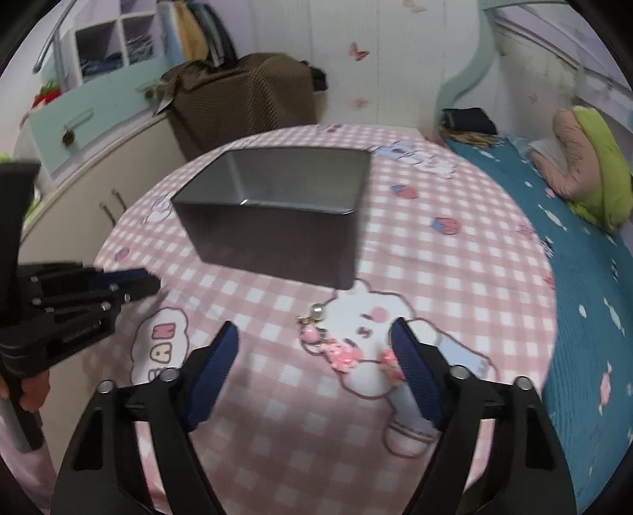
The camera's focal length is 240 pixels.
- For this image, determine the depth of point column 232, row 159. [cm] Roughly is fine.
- around 23cm
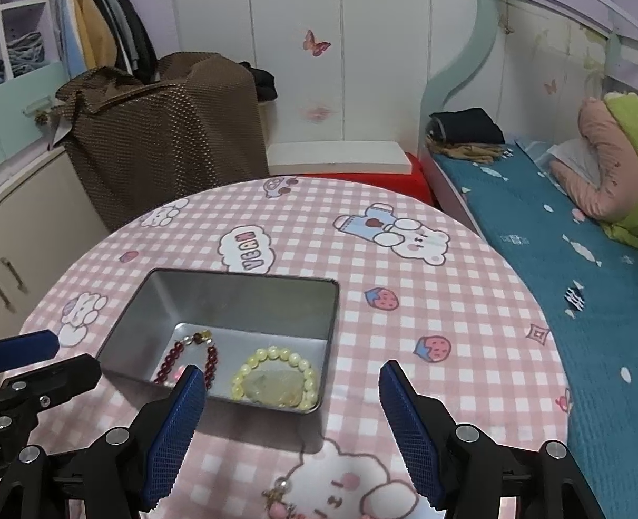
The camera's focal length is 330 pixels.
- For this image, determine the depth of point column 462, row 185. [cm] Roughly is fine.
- around 111cm
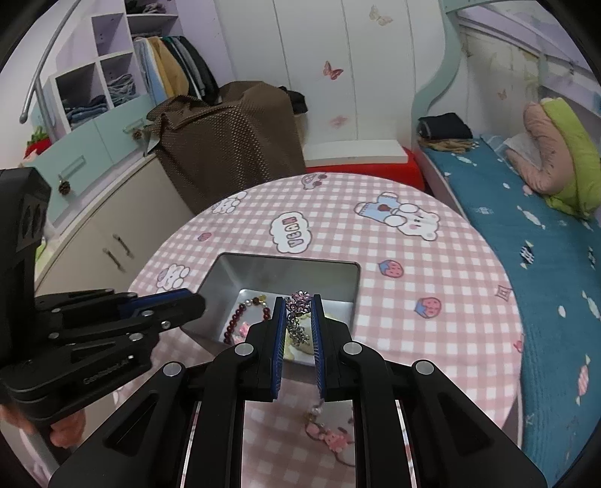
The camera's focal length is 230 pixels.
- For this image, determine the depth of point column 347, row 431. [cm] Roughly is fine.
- around 15cm
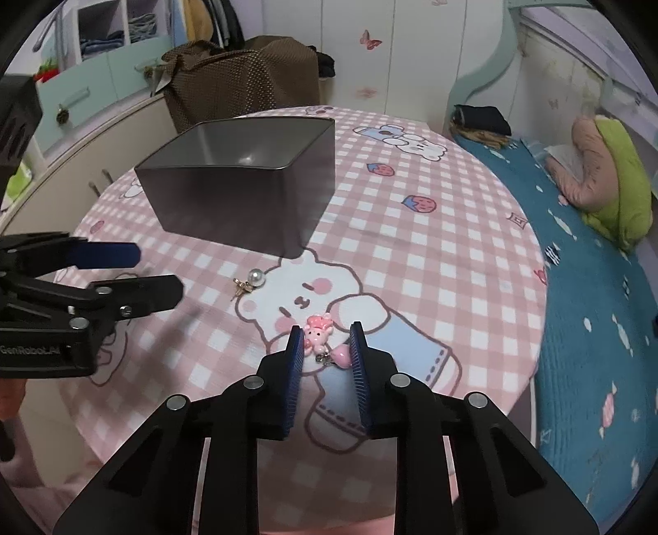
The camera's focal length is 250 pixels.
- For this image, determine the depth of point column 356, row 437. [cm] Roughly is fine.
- around 10cm
